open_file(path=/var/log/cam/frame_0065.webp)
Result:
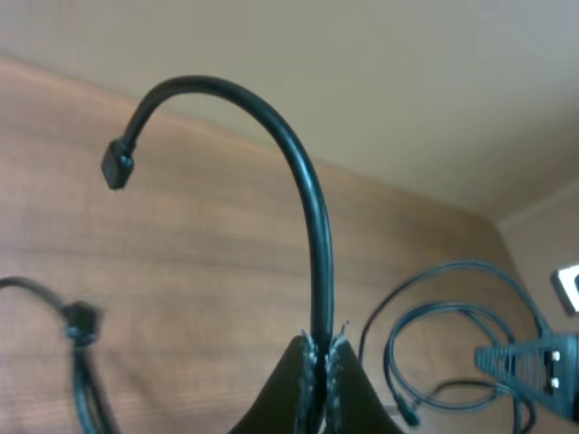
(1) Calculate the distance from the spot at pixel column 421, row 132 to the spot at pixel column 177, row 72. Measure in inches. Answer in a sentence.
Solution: A string stretched from the spot at pixel column 421, row 132 to the spot at pixel column 177, row 72 would measure 16.1 inches.
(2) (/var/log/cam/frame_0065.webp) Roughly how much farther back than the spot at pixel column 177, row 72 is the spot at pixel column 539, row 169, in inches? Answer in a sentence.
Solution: The distance from the camera to the spot at pixel column 539, row 169 exceeds that to the spot at pixel column 177, row 72 by 12.3 inches.
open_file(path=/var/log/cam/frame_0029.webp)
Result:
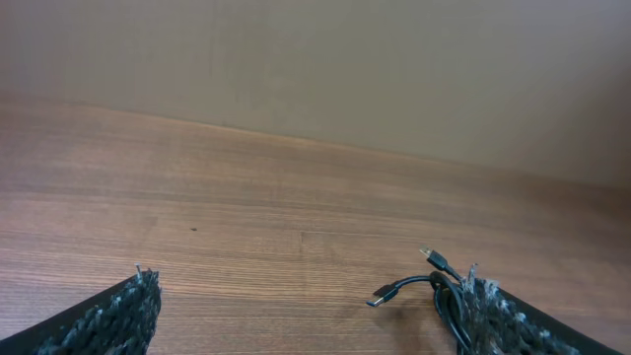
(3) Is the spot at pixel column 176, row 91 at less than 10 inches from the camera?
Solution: Nope
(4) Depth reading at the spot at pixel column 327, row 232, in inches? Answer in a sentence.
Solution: The spot at pixel column 327, row 232 appears at a camera distance of 15.7 inches.
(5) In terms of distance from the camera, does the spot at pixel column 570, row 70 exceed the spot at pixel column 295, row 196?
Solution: Yep
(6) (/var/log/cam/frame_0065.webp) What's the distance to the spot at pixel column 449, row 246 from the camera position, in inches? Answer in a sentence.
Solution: The camera sees the spot at pixel column 449, row 246 at a depth of 31.9 inches.
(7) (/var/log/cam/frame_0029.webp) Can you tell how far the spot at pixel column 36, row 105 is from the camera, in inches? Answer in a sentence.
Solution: The depth at the spot at pixel column 36, row 105 is 20.2 inches.
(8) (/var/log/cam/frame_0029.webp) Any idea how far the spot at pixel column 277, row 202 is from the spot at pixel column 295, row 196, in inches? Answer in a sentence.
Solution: The real-world distance between the spot at pixel column 277, row 202 and the spot at pixel column 295, row 196 is approximately 1.2 inches.
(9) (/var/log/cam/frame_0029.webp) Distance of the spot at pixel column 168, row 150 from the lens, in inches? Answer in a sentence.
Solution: Measured from the camera, the spot at pixel column 168, row 150 is 18.9 inches away.
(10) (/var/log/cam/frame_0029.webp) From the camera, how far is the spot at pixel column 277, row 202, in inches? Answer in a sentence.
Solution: The spot at pixel column 277, row 202 lies at roughly 16.9 inches from the camera.
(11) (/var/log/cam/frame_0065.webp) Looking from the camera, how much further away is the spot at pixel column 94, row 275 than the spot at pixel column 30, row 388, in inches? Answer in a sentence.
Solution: Relative to the spot at pixel column 30, row 388, the spot at pixel column 94, row 275 is further back by 2.8 inches.
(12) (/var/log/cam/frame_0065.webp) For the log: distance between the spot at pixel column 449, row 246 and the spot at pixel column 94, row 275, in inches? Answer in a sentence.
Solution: The straight-line distance between the spot at pixel column 449, row 246 and the spot at pixel column 94, row 275 is 26.5 inches.
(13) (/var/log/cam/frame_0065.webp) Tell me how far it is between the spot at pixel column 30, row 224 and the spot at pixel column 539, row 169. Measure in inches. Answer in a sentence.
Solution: The Euclidean distance from the spot at pixel column 30, row 224 to the spot at pixel column 539, row 169 measures 36.3 inches.
